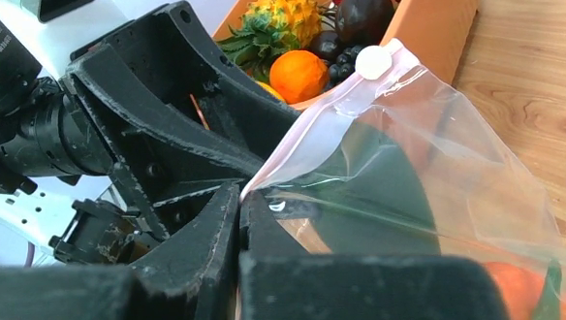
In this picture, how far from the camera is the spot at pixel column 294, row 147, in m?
Roughly 0.149 metres
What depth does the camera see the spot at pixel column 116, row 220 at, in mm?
Roughly 481 millimetres
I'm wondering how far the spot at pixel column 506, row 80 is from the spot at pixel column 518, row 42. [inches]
Roughly 2.3 inches
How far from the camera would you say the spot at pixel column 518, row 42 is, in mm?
Roughly 476 millimetres
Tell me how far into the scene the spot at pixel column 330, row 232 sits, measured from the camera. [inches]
Roughly 5.9 inches
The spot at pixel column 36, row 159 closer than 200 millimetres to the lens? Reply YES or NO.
NO
